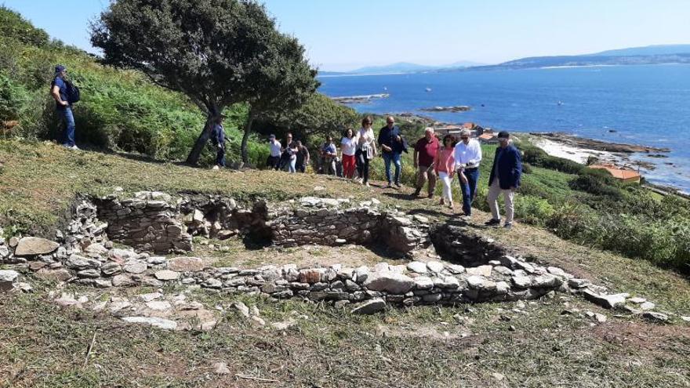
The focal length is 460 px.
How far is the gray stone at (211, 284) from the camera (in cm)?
776.6
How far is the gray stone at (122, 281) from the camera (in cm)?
750.0
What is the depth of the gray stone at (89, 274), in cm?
746.9
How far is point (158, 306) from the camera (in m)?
6.83
